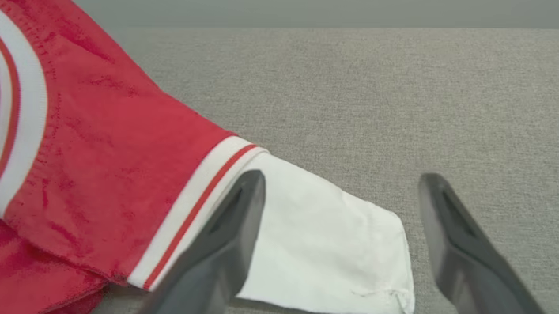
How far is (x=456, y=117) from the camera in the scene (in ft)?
0.903

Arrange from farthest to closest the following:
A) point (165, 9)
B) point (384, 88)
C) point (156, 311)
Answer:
point (165, 9) > point (384, 88) > point (156, 311)

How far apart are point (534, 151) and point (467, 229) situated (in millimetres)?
208

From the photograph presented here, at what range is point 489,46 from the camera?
0.355 metres

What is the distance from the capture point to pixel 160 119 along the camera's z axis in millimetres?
222

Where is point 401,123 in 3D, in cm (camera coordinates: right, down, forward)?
(9.0, -2.4, 27.6)

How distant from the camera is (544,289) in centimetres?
18.2

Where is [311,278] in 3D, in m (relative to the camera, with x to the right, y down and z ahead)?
(0.017, 0.063, 0.201)

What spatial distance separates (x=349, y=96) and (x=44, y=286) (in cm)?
22.8

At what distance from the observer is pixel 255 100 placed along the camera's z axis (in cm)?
31.7

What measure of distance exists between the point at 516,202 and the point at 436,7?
0.453 metres

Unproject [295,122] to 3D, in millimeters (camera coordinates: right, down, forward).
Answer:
(12, -25, 291)

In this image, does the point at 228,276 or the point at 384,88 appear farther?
the point at 384,88

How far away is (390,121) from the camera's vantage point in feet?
0.920

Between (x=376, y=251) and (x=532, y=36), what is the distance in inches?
12.48

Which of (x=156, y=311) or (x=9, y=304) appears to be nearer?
(x=156, y=311)

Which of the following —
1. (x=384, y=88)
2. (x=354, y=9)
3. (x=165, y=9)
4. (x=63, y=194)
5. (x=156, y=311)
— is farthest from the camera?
(x=165, y=9)

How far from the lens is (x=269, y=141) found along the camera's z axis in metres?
0.279

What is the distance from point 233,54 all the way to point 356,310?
10.69 inches

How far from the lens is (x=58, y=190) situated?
20.3cm

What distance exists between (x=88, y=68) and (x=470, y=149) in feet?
0.784

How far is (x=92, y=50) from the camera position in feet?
0.752

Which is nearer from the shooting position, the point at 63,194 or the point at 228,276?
the point at 228,276
